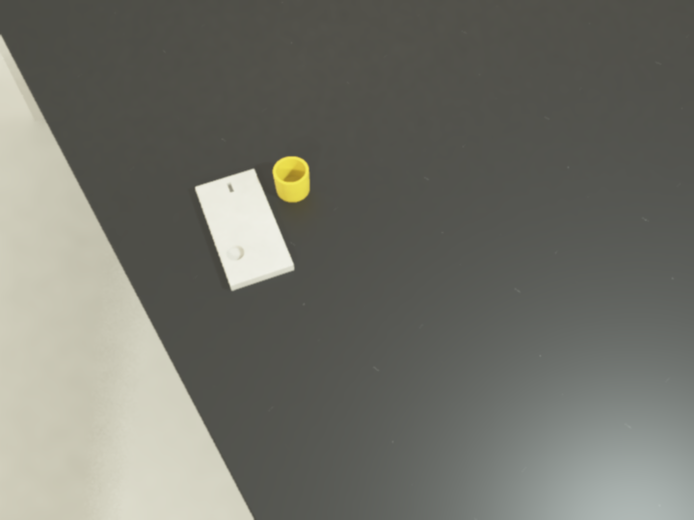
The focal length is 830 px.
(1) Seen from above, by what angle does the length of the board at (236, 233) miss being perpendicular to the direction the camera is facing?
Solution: 69 deg
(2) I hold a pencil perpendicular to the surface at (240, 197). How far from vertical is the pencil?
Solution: 0 deg
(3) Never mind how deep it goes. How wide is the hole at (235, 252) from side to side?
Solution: 2.2 cm
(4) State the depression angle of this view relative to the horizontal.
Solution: 58 deg
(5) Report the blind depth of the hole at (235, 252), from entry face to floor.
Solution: 0.7 cm
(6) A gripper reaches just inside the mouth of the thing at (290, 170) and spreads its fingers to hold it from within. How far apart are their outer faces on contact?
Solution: 3.8 cm
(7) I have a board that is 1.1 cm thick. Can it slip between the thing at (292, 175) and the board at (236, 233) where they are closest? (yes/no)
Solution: Yes
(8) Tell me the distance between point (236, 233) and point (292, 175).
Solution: 11.5 cm
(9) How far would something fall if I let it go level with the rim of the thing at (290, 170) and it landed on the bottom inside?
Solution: 3.6 cm
